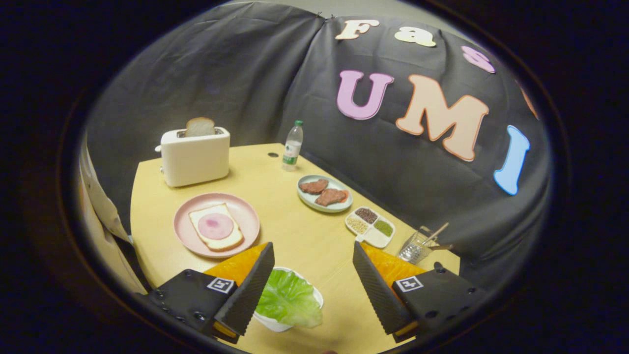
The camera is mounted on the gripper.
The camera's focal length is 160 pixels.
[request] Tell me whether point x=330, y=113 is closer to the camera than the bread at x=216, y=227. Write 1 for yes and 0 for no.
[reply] 0
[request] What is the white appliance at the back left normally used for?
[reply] It is used for toasting slices of bread.
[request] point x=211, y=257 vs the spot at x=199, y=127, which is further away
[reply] the spot at x=199, y=127
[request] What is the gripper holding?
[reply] The gripper is open and isn't holding anything.
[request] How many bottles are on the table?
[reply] One bottle.
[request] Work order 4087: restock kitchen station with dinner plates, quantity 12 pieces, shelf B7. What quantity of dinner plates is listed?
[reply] 12 pieces.
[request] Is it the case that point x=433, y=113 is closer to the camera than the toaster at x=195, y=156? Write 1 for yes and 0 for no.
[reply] 0
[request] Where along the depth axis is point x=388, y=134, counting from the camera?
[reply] 0.579 metres
